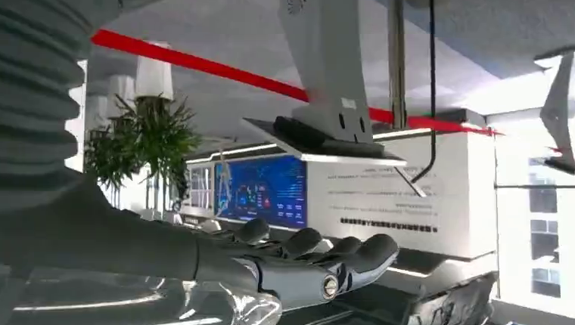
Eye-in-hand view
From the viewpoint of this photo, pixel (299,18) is 107.6 centimeters away.
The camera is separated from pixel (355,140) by 99.0 centimeters.
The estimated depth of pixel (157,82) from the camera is 265.9 centimeters.
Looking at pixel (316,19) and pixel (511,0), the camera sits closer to pixel (316,19).
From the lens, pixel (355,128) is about 100.5 centimeters away.
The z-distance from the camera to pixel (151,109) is 270.0 centimeters.
